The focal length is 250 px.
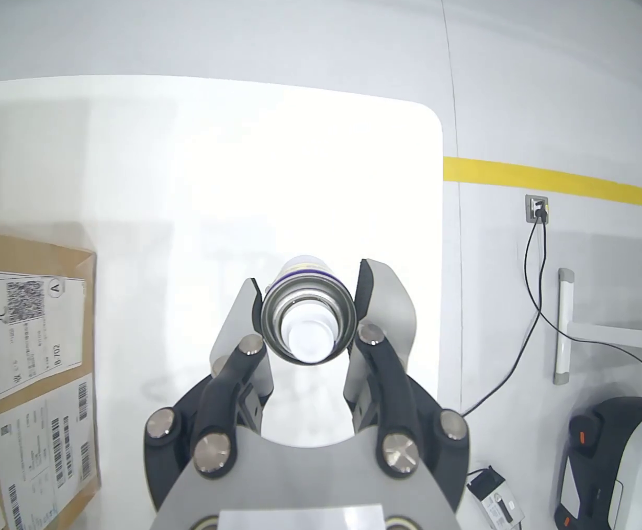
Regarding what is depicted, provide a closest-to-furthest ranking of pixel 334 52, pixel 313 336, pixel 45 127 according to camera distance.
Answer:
pixel 313 336
pixel 45 127
pixel 334 52

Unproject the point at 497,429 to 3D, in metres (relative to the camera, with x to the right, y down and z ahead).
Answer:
(0.674, 0.634, 0.926)

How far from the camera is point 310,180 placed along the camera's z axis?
256mm

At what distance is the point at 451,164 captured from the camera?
38.00 inches

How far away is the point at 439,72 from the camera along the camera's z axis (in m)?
0.99

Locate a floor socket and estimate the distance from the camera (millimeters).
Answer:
[537, 209], 1025 millimeters

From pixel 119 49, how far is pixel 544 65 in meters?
1.79

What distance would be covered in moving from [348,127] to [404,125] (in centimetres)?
6.5

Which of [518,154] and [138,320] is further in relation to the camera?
[518,154]

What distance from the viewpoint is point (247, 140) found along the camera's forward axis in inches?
9.75

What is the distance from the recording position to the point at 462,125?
990mm

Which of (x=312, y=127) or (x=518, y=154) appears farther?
(x=518, y=154)

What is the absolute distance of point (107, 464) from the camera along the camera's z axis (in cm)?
21.8

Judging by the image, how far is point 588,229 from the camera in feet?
3.53

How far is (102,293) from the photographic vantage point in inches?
8.80

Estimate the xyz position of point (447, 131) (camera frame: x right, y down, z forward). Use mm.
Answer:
(492, -517, 975)

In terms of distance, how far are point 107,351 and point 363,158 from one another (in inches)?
12.21

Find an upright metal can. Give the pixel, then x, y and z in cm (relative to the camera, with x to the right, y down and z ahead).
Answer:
(307, 328), at (-0.6, 2.5, 9.4)

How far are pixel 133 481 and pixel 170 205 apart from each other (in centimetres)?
26.3
